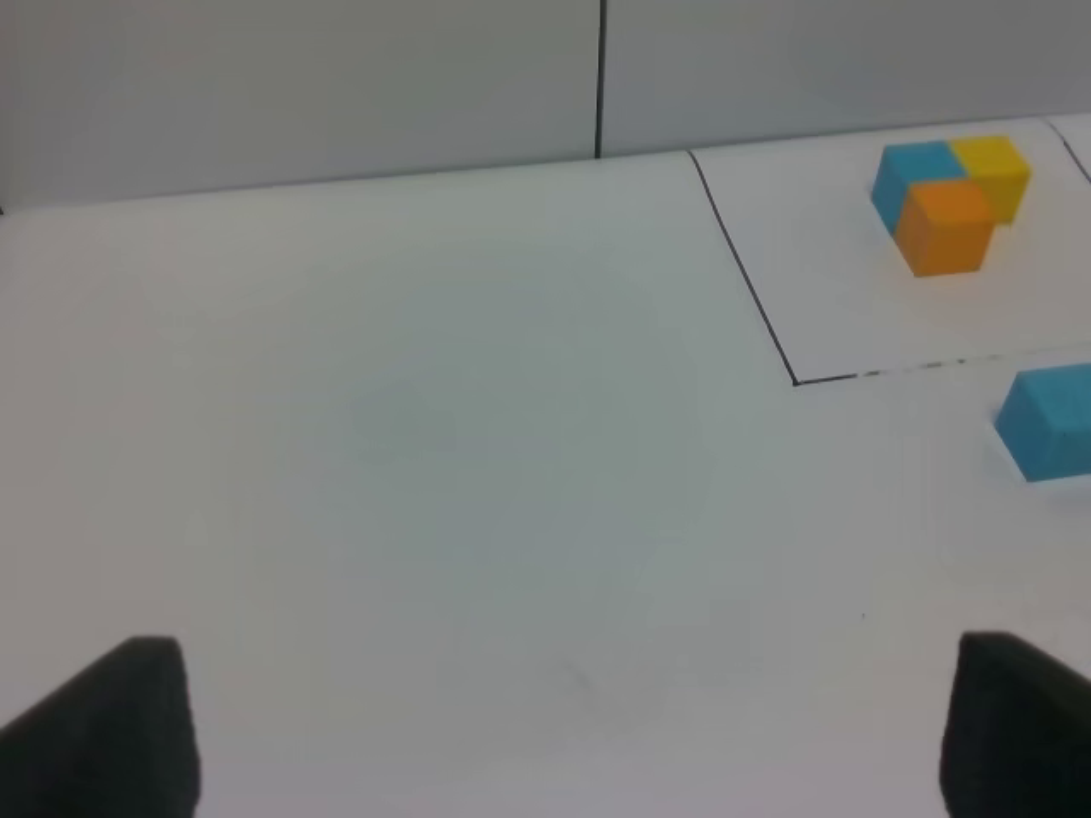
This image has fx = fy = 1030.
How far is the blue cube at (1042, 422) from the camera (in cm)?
50.1
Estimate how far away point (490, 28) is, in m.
0.624
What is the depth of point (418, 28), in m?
0.618
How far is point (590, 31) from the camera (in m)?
0.635
